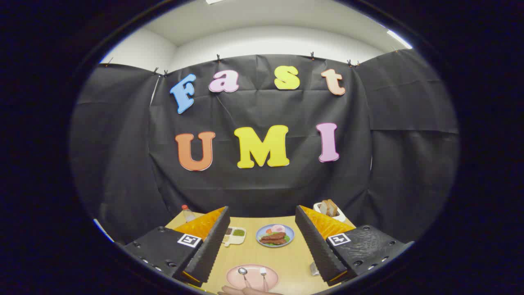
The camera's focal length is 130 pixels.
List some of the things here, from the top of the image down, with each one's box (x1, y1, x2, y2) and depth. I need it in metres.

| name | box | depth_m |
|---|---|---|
| colorful letter | [274, 66, 300, 89] | 0.803 |
| colorful letter | [321, 69, 346, 95] | 0.793 |
| colorful letter | [209, 70, 239, 93] | 0.785 |
| colorful letter | [170, 74, 196, 114] | 0.766 |
| colorful letter | [316, 123, 339, 162] | 0.843 |
| colorful letter | [234, 125, 289, 168] | 0.853 |
| colorful letter | [175, 132, 215, 171] | 0.813 |
| clear bottle | [182, 204, 196, 222] | 0.503 |
| blue plate | [255, 224, 295, 248] | 0.581 |

